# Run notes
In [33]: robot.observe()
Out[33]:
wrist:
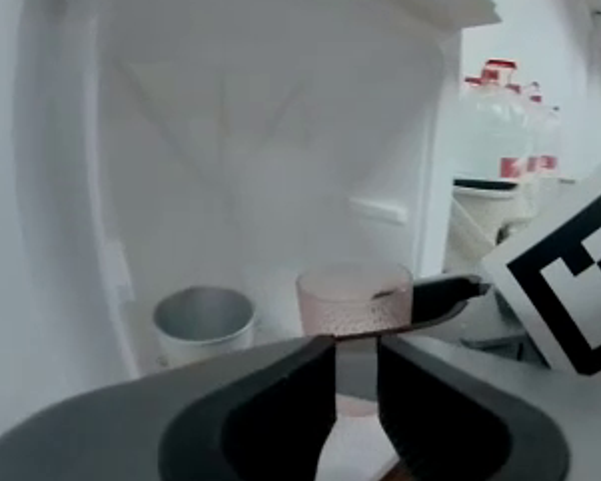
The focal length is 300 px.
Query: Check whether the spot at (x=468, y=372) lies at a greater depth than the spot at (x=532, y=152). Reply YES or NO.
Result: NO
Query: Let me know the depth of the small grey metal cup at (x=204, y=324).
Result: about 248 mm
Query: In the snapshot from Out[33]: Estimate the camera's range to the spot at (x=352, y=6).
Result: about 141 mm
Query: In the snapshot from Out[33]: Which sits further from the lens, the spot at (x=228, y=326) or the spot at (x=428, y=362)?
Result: the spot at (x=228, y=326)
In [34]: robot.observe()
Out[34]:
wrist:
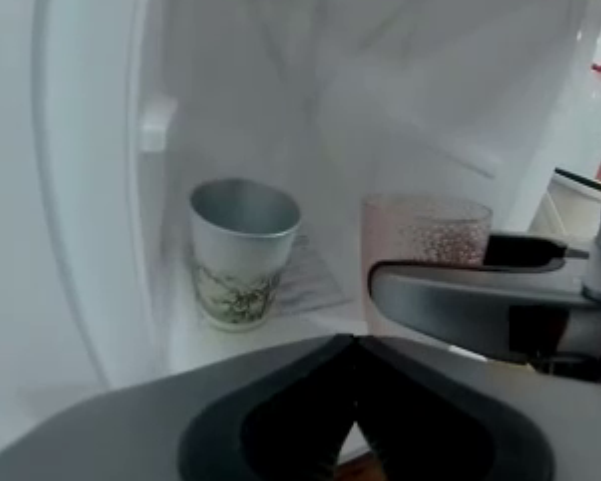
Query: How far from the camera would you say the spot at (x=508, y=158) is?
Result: about 186 mm
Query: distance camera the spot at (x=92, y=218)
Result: about 98 mm
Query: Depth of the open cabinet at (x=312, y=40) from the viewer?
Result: about 229 mm
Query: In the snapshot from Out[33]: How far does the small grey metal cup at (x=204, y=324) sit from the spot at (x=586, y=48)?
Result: about 4960 mm
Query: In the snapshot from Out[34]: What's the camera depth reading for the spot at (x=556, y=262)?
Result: about 106 mm
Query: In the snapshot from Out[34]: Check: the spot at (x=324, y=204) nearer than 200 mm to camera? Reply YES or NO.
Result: NO
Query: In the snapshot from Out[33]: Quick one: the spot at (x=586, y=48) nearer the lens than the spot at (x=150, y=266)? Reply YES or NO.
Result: NO
